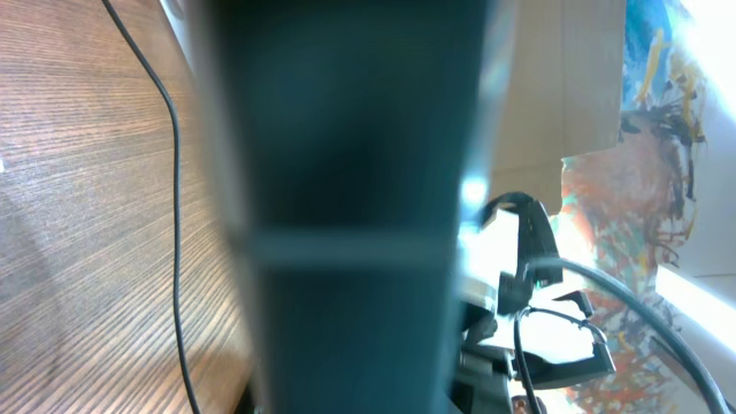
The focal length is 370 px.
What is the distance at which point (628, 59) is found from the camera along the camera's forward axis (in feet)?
7.46

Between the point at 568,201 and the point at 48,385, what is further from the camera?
the point at 568,201

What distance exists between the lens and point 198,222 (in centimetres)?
43.1

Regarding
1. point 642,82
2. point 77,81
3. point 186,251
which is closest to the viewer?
point 77,81

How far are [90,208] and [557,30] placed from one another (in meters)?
0.97

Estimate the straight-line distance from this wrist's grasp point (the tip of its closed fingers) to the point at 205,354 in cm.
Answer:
38.9

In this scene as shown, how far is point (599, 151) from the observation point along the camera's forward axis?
0.94 m

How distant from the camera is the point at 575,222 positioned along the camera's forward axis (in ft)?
8.58

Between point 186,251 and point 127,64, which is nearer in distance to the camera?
point 127,64

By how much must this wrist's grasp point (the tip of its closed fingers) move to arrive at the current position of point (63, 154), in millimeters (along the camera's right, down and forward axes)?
(-222, -73, 174)

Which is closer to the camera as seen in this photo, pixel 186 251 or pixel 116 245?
pixel 116 245

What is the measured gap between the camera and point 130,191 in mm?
330

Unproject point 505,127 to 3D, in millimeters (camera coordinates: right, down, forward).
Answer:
(350, -209, 956)

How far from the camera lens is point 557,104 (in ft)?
3.01

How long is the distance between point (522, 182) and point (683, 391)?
303.3cm

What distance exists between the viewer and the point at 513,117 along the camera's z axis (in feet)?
3.10

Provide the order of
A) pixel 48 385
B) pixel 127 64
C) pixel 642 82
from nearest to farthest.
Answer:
pixel 48 385
pixel 127 64
pixel 642 82

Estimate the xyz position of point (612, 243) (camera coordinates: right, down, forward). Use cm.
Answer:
(171.4, 24.6, 260.5)

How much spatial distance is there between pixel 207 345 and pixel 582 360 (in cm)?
41.3

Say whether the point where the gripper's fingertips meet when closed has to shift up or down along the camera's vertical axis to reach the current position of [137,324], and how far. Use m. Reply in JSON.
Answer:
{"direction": "down", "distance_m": 0.067}

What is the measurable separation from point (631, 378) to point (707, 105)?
207.3cm

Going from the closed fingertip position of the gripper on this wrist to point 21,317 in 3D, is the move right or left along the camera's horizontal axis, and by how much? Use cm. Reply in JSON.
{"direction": "left", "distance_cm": 21.3}

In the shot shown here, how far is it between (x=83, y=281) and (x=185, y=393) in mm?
168

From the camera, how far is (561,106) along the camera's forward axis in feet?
3.01

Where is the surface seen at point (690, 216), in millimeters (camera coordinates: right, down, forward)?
(2123, 56, 2435)

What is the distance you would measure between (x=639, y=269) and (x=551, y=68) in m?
2.40

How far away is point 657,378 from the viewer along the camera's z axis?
283.6cm
